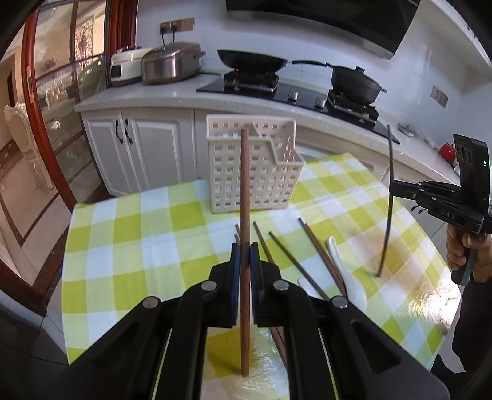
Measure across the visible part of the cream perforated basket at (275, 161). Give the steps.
True size: about 16.0 cm
Edge pixels: (254, 115), (259, 209)
Size in pixels = sqrt((259 - 254)^2 + (209 - 115)^2) = 94 px
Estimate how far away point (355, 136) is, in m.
0.498
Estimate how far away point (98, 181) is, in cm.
119.4
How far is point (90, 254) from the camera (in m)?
0.233
